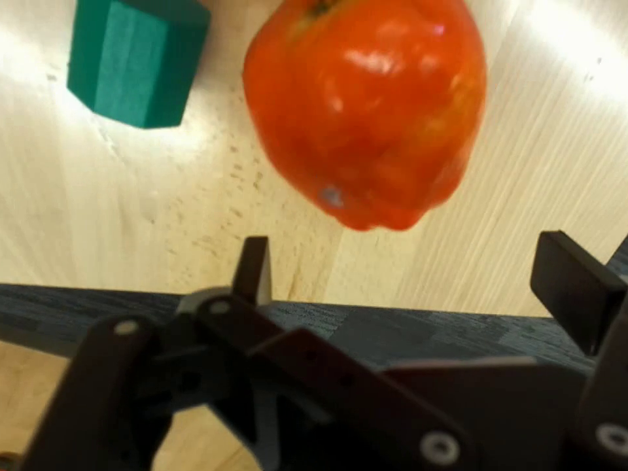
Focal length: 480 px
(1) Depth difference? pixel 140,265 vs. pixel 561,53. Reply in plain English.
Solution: Estimated 5.2 cm.
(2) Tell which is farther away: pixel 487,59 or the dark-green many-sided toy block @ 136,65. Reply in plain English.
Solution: Pixel 487,59 is further.
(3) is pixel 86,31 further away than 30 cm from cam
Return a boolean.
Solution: False
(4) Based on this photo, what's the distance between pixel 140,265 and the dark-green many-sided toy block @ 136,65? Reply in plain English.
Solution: Looks like 12.1 cm.
